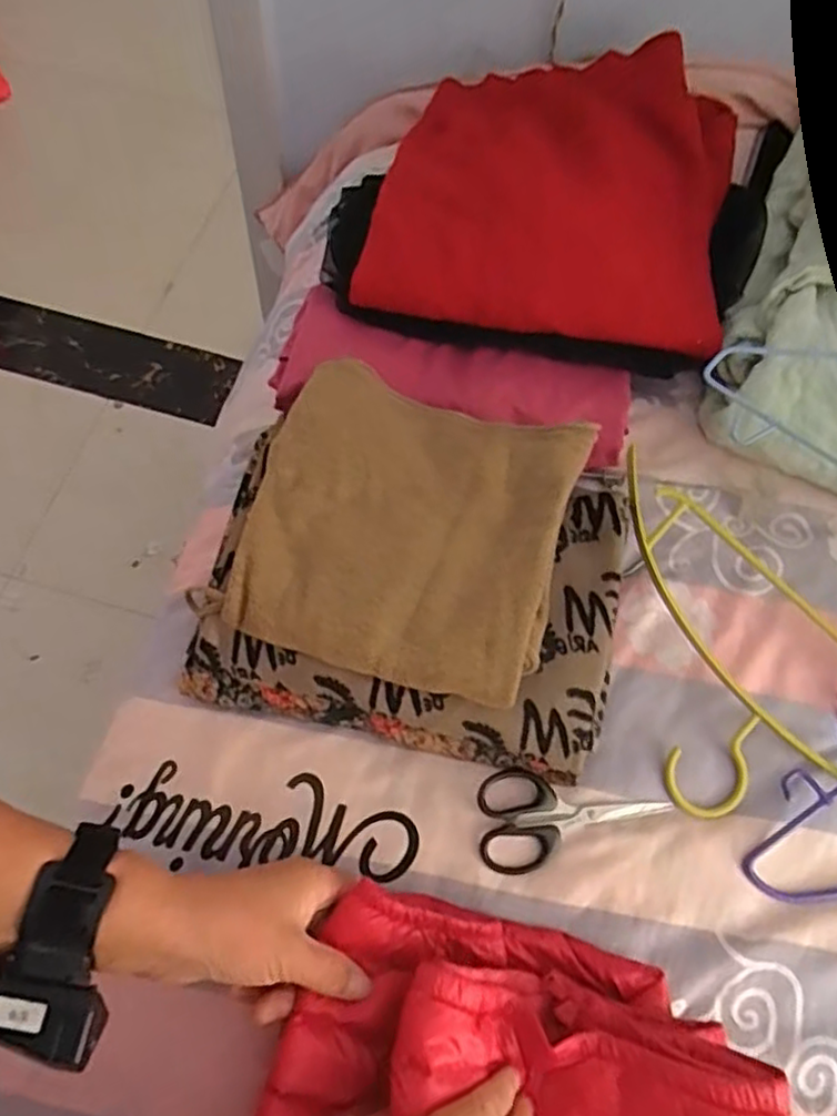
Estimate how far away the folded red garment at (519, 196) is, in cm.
62.0
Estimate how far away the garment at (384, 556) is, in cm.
49.0
